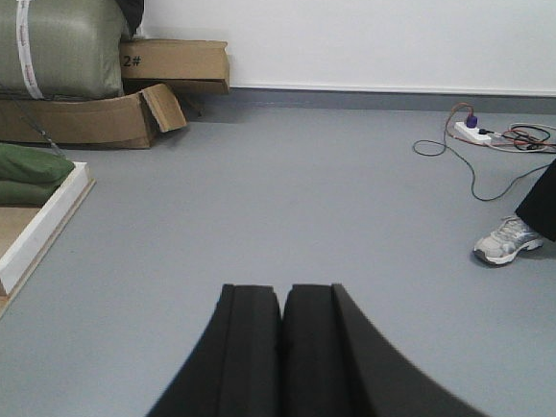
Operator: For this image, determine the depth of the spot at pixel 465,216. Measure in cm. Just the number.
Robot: 178.9
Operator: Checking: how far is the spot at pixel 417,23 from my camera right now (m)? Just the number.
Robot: 2.358
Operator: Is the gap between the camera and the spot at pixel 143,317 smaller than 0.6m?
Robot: No
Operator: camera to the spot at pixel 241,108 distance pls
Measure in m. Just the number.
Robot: 2.623
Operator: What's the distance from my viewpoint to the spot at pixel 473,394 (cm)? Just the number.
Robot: 116.2
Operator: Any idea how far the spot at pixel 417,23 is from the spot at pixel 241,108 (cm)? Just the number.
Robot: 100.4
